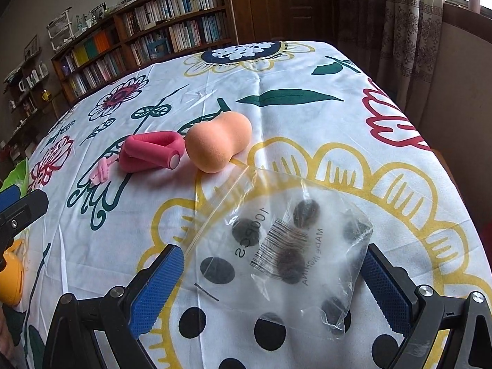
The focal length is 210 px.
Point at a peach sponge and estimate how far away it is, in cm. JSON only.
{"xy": [217, 140], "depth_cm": 13.9}
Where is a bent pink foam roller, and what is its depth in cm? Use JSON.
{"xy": [151, 151], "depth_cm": 14.7}
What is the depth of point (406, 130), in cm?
17.4
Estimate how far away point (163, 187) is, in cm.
15.5
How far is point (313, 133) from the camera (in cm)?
17.7
